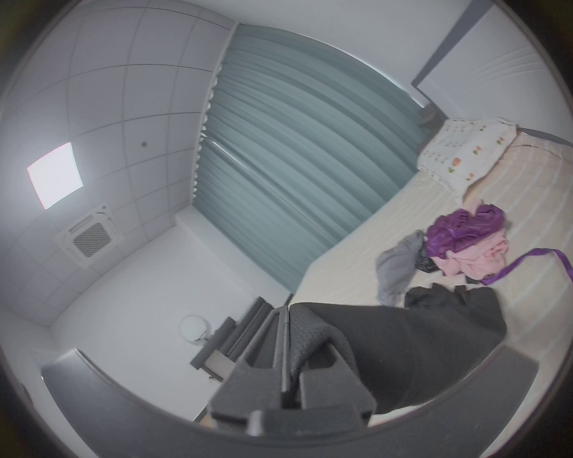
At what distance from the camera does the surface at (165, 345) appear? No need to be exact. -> That's 175 centimeters.
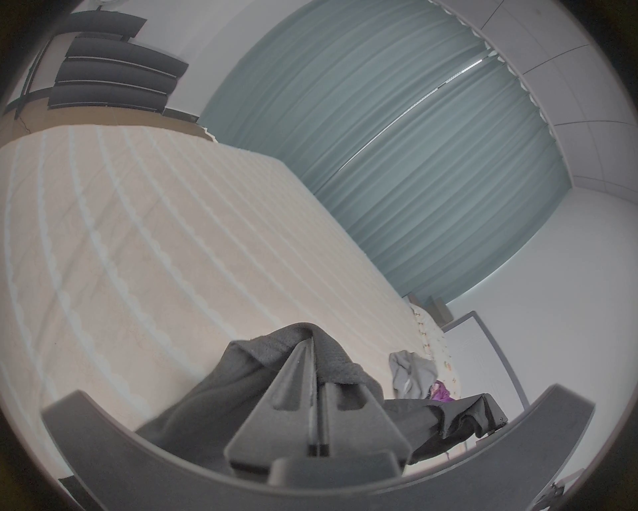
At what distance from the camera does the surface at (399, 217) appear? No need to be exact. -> That's 135 centimeters.
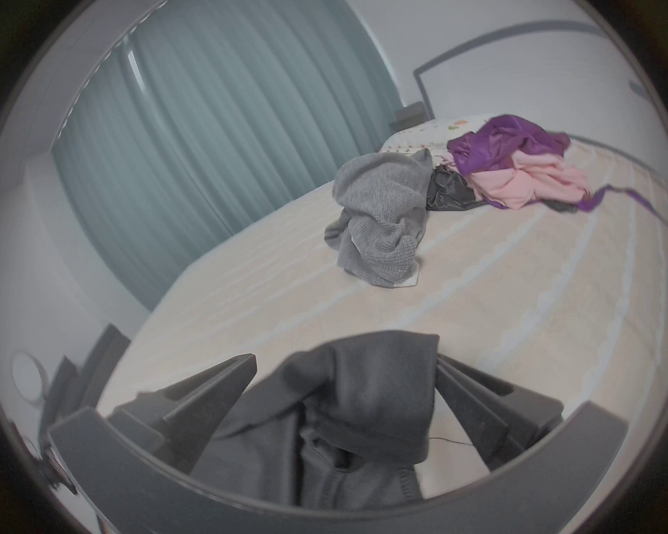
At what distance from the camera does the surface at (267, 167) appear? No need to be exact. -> That's 115 centimeters.
